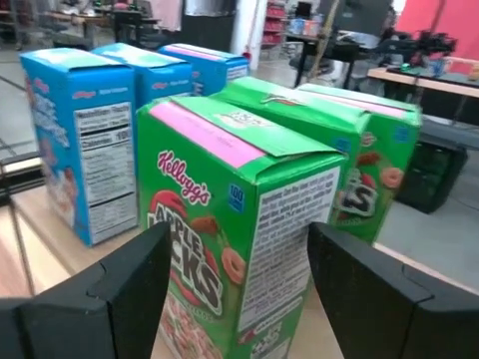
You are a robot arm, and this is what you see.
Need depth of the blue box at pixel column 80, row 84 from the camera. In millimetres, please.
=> The depth is 184 mm.
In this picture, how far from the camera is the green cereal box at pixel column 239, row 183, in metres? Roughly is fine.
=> Its depth is about 0.10 m.
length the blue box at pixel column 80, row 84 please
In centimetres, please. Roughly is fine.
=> close to 13 cm
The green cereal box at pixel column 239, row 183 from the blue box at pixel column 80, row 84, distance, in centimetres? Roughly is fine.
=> Roughly 13 cm in a straight line.
